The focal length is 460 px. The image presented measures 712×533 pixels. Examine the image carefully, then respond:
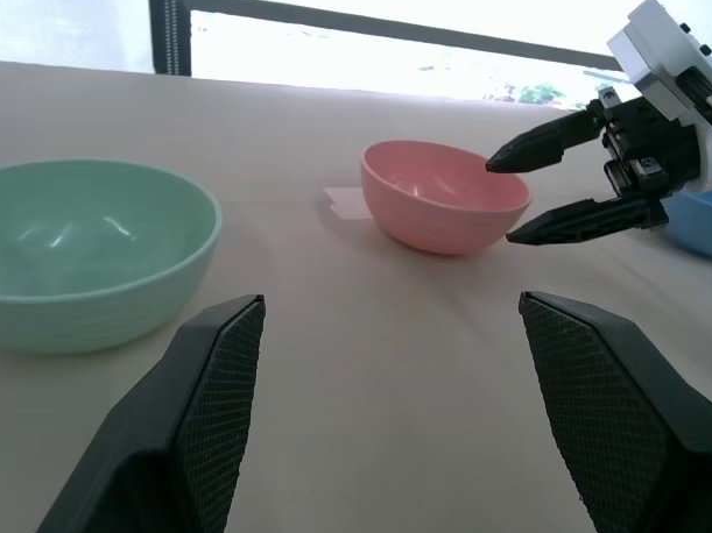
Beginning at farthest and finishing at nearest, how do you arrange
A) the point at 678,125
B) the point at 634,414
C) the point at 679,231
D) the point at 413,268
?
1. the point at 679,231
2. the point at 413,268
3. the point at 678,125
4. the point at 634,414

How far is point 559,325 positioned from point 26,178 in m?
0.29

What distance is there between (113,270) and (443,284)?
207 mm

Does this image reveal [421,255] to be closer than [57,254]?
No

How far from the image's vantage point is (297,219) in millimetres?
361

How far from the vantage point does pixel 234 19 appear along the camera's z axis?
922mm

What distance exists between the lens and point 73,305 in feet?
0.58

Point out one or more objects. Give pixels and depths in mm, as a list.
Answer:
- green bowl (85, 248): 270 mm

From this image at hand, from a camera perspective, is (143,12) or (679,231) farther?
(143,12)

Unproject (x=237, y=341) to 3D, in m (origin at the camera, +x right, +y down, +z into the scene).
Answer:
(-0.021, 0.014, 0.083)

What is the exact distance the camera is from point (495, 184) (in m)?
0.38

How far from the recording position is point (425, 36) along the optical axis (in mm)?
998

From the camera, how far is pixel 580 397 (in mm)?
78

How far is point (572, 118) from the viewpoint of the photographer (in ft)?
1.02

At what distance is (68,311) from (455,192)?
0.31 metres

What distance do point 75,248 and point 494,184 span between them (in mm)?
305

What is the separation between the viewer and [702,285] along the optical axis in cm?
39.4

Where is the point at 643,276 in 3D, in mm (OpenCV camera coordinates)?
(243, 8, 388)
